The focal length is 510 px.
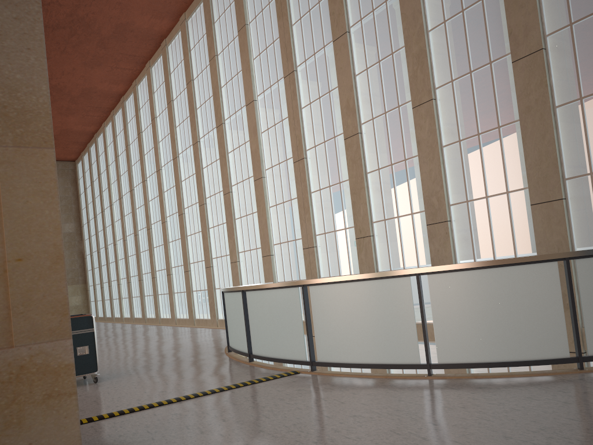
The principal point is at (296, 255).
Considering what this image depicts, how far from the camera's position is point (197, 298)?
30562 mm

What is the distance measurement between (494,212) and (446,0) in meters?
6.05

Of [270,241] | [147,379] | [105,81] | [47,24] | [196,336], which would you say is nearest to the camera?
[147,379]

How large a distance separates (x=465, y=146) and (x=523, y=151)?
5.65 ft

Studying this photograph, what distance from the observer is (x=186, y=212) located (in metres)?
31.1

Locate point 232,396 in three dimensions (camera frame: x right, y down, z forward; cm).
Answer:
(-106, 232, 852)

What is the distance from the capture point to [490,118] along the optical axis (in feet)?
43.4

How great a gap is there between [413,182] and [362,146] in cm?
262

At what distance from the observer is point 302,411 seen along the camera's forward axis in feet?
23.2

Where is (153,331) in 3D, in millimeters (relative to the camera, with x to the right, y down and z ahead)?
(-7004, 3679, 25144)

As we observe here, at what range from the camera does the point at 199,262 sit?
1177 inches

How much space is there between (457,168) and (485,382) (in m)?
8.10

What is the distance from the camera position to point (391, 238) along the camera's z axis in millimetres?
16554

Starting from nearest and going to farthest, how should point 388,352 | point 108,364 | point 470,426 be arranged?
point 470,426 → point 388,352 → point 108,364

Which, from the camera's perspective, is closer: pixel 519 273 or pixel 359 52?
pixel 519 273

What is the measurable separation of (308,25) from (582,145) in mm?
11801

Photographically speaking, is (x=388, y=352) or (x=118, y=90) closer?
(x=388, y=352)

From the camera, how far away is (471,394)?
6934mm

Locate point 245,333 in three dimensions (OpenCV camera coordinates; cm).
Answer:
(-120, 181, 1201)

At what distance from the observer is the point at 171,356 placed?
14.5 metres

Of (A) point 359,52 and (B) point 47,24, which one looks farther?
(B) point 47,24

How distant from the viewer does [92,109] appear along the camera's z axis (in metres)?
42.0

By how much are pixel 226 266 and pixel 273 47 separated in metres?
11.1
